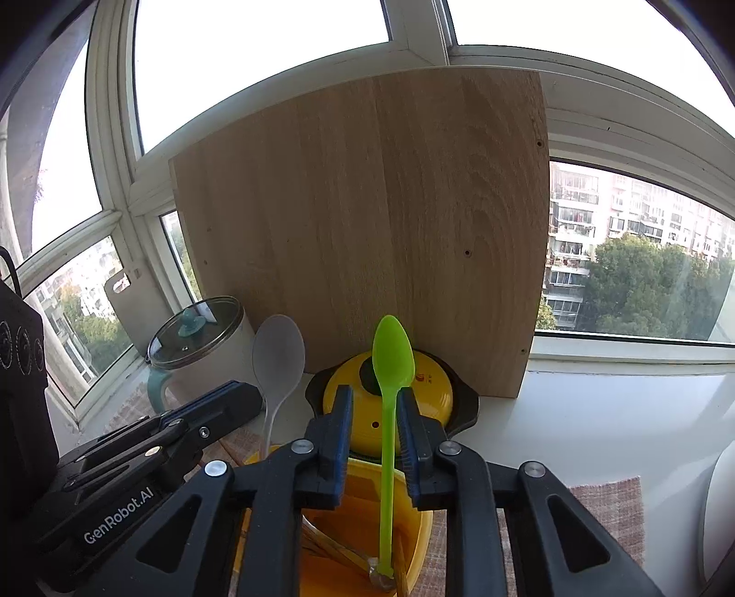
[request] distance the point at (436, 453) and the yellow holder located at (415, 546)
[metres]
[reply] 0.106
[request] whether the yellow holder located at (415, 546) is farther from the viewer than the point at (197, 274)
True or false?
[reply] False.
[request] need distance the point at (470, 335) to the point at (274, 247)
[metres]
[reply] 0.283
